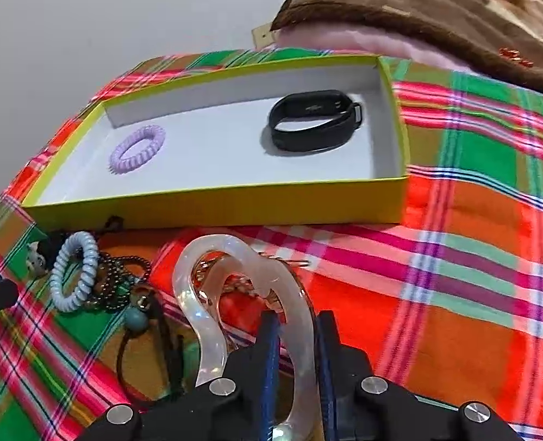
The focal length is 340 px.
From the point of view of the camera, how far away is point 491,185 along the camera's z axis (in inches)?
6.65

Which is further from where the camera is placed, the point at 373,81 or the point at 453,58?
the point at 453,58

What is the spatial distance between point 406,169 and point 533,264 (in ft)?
0.278

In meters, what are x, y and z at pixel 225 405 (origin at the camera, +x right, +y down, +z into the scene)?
(-0.011, 0.043, 0.069)

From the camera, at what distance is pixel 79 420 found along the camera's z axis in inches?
5.14

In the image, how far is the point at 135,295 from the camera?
0.542ft

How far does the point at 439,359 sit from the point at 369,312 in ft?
0.126

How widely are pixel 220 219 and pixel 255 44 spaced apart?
1.152 metres

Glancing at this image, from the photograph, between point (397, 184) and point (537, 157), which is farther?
point (537, 157)

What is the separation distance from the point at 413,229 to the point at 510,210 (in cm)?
6.4

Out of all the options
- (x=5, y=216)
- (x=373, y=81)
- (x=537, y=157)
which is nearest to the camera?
(x=537, y=157)

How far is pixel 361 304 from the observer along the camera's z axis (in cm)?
14.4

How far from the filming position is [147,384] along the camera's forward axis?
0.460 ft

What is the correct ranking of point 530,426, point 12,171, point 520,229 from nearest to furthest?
point 530,426, point 520,229, point 12,171

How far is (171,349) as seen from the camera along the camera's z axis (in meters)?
0.144

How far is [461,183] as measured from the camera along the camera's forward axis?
17.5 centimetres

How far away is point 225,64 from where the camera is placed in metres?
0.352

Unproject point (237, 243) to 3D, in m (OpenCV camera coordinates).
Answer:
(-0.014, 0.010, 0.140)

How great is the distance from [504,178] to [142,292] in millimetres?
222

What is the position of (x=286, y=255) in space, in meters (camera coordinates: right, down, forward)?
(0.008, 0.018, 0.172)

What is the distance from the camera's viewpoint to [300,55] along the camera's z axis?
1.076ft

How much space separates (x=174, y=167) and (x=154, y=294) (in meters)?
0.112

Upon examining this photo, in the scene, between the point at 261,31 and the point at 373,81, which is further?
the point at 261,31
